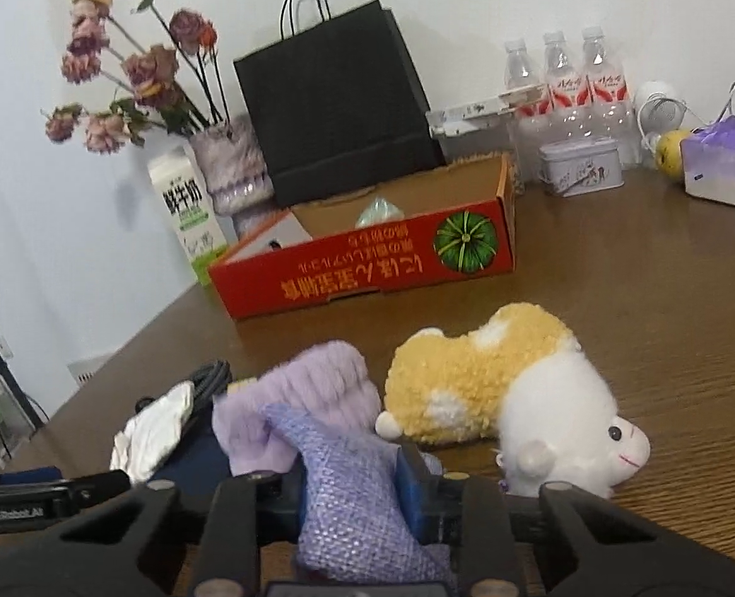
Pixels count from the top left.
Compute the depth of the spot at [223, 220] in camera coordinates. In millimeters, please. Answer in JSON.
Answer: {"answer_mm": 814}
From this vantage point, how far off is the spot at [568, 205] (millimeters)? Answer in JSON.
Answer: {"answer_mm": 539}
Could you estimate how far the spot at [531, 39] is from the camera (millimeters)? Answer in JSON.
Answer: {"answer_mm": 612}
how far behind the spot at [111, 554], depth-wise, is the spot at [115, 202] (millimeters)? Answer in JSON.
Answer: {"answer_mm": 883}
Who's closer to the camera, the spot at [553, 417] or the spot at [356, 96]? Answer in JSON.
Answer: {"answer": "spot at [553, 417]"}
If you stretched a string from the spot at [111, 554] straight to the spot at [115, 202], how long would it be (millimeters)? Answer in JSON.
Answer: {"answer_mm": 1063}
